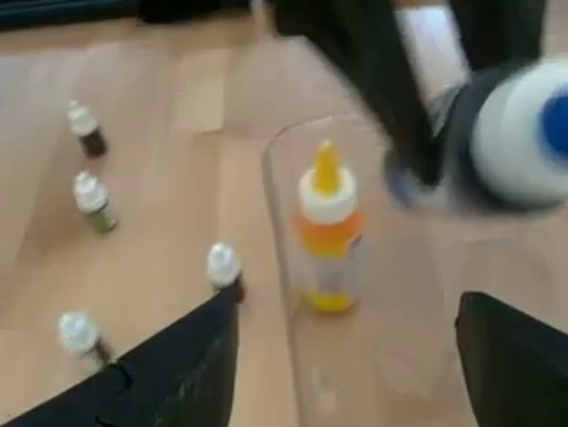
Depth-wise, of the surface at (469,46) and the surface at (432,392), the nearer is the surface at (469,46).
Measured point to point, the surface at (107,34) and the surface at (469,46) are 48.4 centimeters apart.
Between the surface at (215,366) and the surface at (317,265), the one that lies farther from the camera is the surface at (317,265).
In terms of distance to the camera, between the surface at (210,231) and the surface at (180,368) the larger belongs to the surface at (210,231).
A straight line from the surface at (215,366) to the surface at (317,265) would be 21.9 centimeters long.
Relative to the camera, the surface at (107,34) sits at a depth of 58.0 centimeters.
